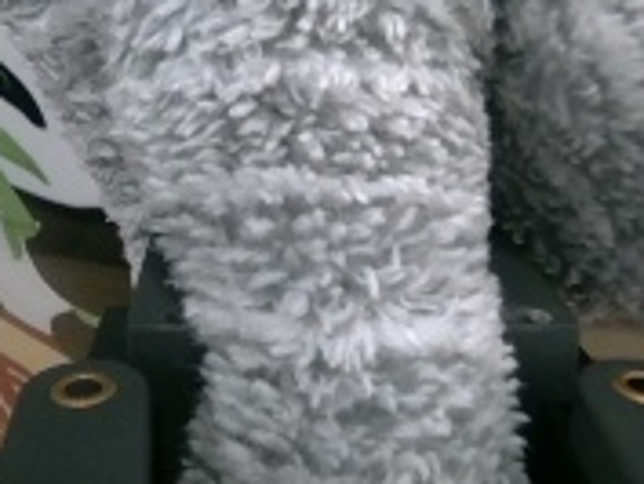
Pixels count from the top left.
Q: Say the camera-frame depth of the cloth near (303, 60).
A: ~6.9 cm
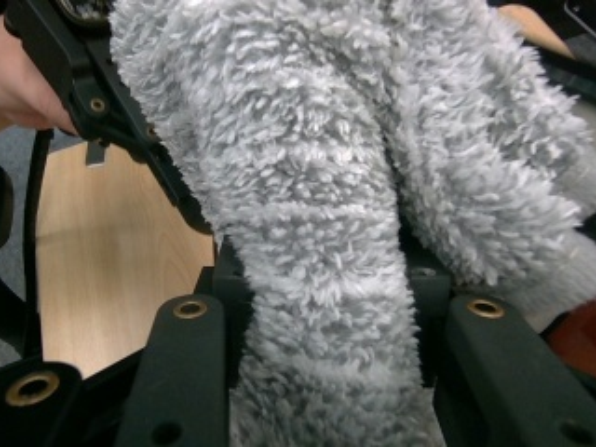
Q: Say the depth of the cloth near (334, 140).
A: ~7.2 cm
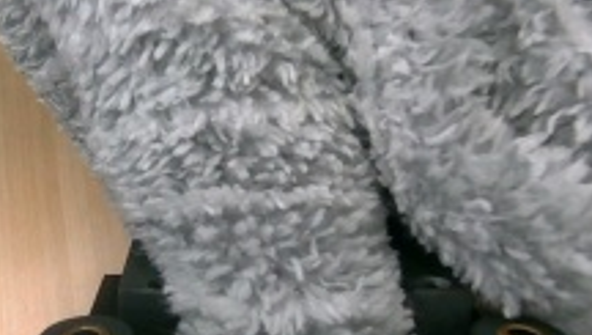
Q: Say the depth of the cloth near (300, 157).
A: ~7.5 cm
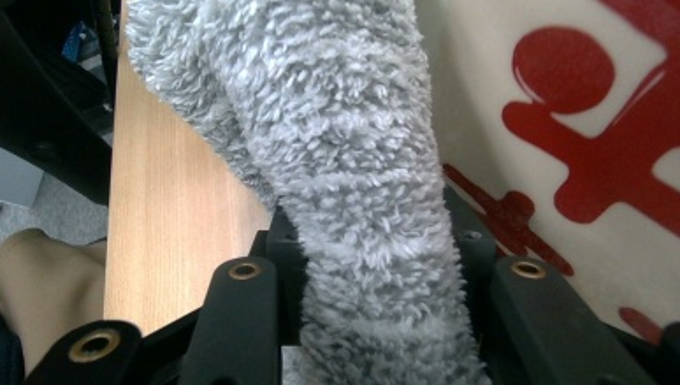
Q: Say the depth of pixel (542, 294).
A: ~6.7 cm
